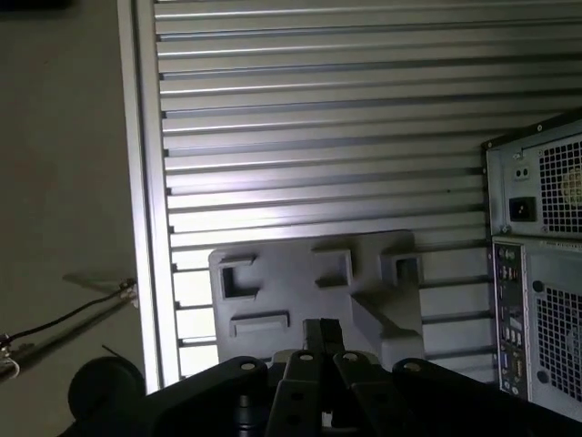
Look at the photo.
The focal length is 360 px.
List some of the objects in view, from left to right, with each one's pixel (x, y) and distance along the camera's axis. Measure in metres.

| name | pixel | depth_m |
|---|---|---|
| gray plastic board | [264, 293] | 0.372 |
| computer tower | [533, 174] | 0.334 |

